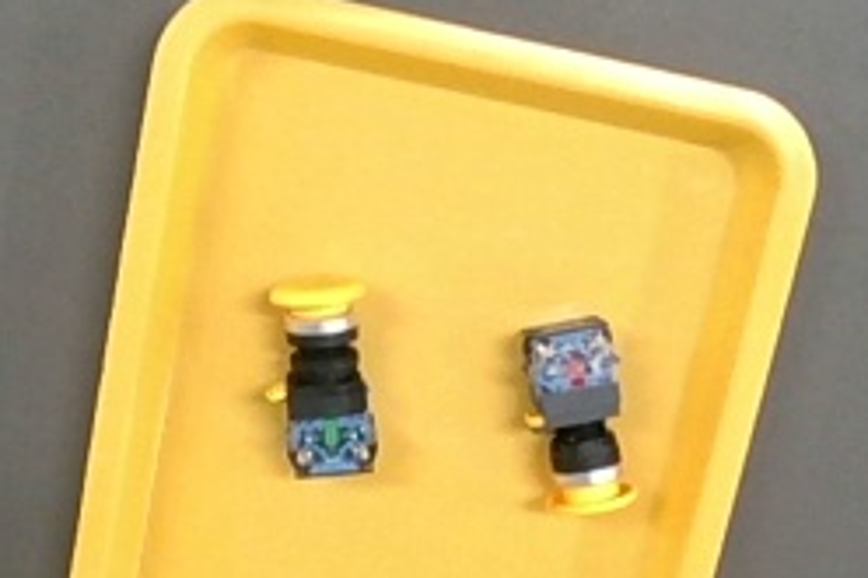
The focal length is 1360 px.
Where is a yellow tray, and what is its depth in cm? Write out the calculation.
Pixel: (159, 446)
Edge pixels: (104, 362), (732, 501)
Size in the image = √((732 - 104)² + (501 - 362)²) = 643 px
Real size ≈ 26.6 cm
Depth = focal length · real size / size in the image = 1360 · 26.6 / 643 = 56.3 cm
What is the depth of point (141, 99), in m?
0.546
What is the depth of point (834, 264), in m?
0.573
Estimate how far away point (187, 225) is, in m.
0.548
